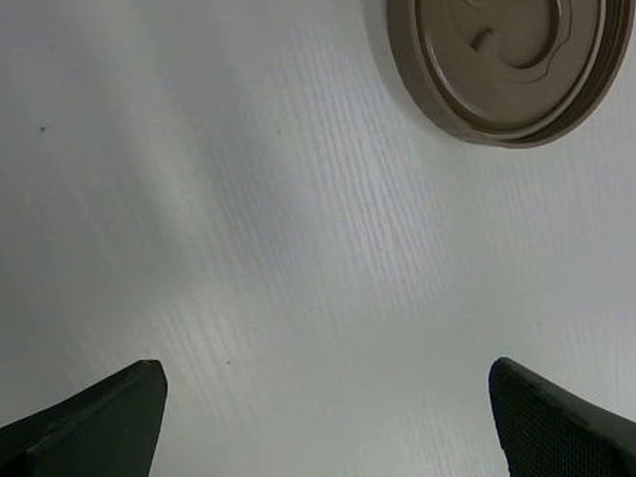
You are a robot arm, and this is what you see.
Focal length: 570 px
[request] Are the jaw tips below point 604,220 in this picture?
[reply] yes
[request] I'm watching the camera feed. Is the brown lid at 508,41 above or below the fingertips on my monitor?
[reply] above
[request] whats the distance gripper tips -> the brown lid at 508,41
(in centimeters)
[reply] 18.4 centimeters
